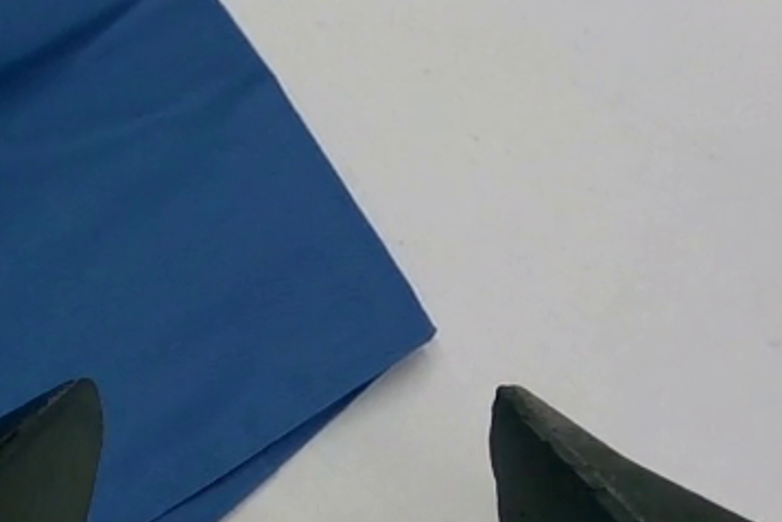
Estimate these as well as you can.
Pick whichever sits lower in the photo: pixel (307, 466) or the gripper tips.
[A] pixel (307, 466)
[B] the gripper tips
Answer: [A]
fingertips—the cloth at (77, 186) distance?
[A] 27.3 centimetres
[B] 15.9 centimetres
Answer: [B]
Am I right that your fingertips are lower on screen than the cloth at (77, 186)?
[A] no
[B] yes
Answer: [B]
